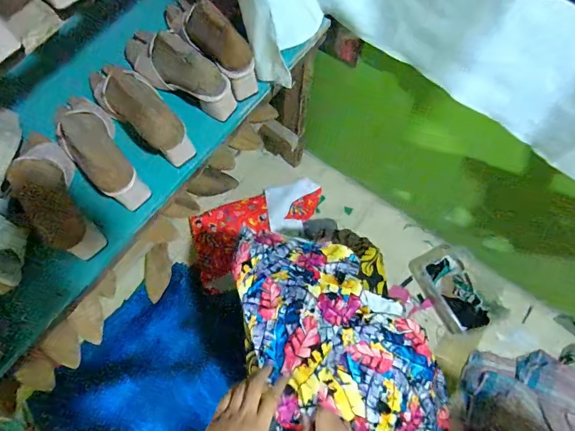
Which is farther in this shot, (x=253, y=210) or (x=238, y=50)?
(x=253, y=210)

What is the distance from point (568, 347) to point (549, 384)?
124 mm

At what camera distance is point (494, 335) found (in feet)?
3.55

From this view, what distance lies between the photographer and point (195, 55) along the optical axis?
1.877 feet

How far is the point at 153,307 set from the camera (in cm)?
113.8

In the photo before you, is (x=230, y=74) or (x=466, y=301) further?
(x=466, y=301)

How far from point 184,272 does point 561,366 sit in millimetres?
1131

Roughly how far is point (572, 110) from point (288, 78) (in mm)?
421

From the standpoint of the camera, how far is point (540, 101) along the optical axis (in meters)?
0.58

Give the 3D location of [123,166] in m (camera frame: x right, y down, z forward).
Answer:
(-0.231, -0.069, 0.522)

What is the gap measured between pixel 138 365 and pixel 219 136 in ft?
2.65

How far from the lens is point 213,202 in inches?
49.18

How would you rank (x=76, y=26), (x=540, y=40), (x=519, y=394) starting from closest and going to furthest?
(x=540, y=40) < (x=76, y=26) < (x=519, y=394)

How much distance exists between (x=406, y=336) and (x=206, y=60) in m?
0.53

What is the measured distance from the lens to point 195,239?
1.16 meters

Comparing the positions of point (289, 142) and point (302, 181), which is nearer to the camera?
point (289, 142)

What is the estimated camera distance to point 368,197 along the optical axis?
1324 mm

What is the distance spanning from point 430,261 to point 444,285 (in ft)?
0.26

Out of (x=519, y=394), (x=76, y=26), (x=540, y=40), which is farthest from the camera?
(x=519, y=394)

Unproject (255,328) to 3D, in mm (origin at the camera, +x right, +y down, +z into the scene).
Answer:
(-49, 174, 572)

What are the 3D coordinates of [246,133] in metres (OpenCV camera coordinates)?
(-0.116, -0.229, 1.042)

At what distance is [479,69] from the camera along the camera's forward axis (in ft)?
2.08

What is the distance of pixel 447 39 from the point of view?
0.64 metres
